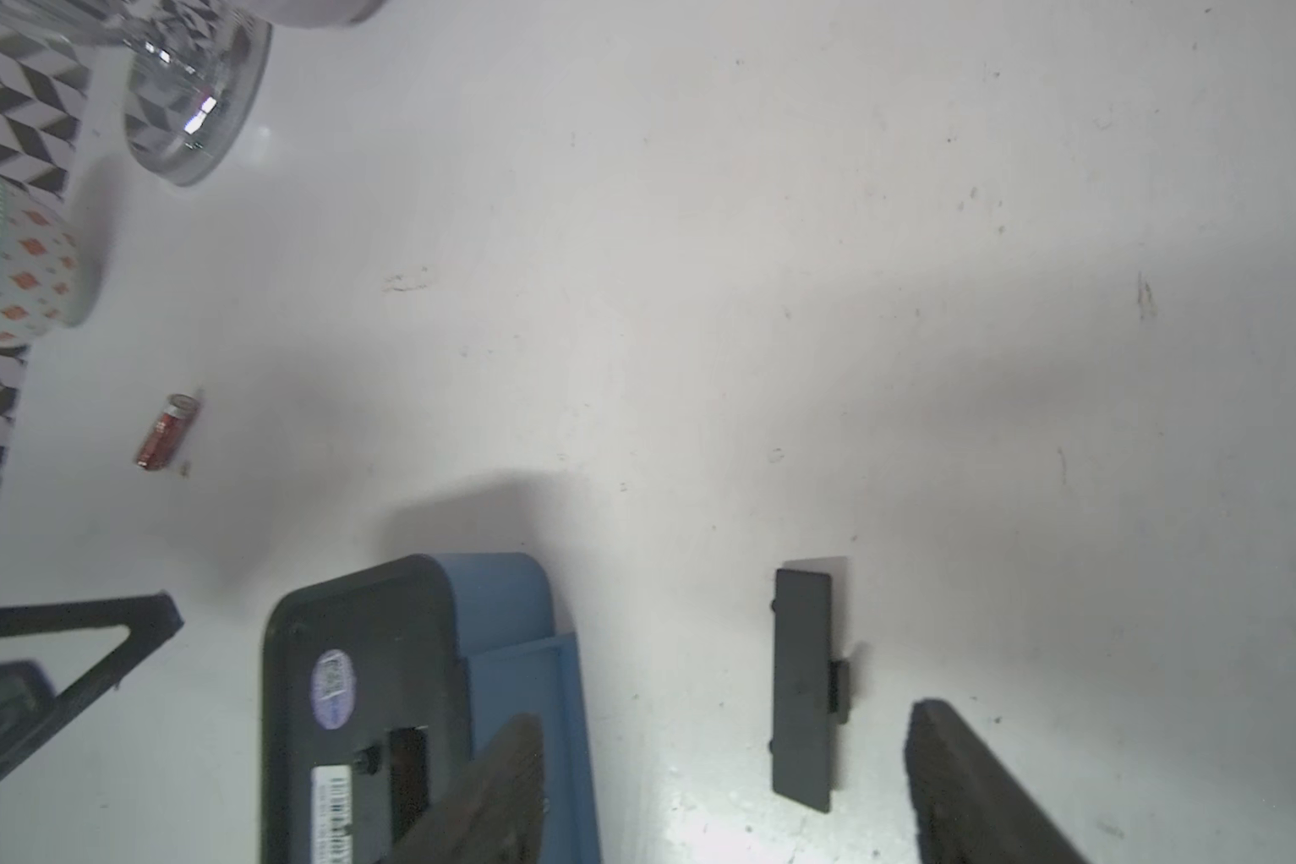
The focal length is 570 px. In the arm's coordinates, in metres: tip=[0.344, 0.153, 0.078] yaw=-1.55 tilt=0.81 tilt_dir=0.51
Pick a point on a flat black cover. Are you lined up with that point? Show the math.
Flat black cover: pixel (804, 690)
Going straight down, the gripper lands at: (778, 663)
Gap right in the picture ≈ 0.007 m
Gap up in the picture ≈ -0.006 m
Picture right, in the arm's axes = (cos(yaw), sin(yaw)) = (cos(-1.55), sin(-1.55)) = (0.021, -1.000)
Picture up, in the arm's axes = (-sin(yaw), cos(yaw)) = (1.000, 0.021)
Move = gap right · picture right + gap up · picture up = 0.007 · (0.021, -1.000) + (-0.006) · (1.000, 0.021) = (-0.006, -0.007) m
New position = tip + move = (0.344, 0.153) + (-0.006, -0.007) = (0.338, 0.146) m
Distance to move = √((-0.006)² + (-0.007)²) = 0.009 m
Lined up (within 0.02 m)? 0.009 < 0.02, so yes
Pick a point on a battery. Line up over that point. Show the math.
Battery: pixel (167, 430)
Going straight down, the gripper lands at: (778, 663)
Gap right in the picture ≈ -0.341 m
Gap up in the picture ≈ 0.085 m
Picture right, in the arm's axes = (cos(yaw), sin(yaw)) = (cos(-1.55), sin(-1.55)) = (0.021, -1.000)
Picture up, in the arm's axes = (-sin(yaw), cos(yaw)) = (1.000, 0.021)
Move = gap right · picture right + gap up · picture up = -0.341 · (0.021, -1.000) + 0.085 · (1.000, 0.021) = (0.078, 0.343) m
New position = tip + move = (0.344, 0.153) + (0.078, 0.343) = (0.422, 0.496) m
Distance to move = √(0.078² + 0.343²) = 0.352 m
Lined up before moving (within 0.02 m)? 0.352 ≥ 0.02, so no
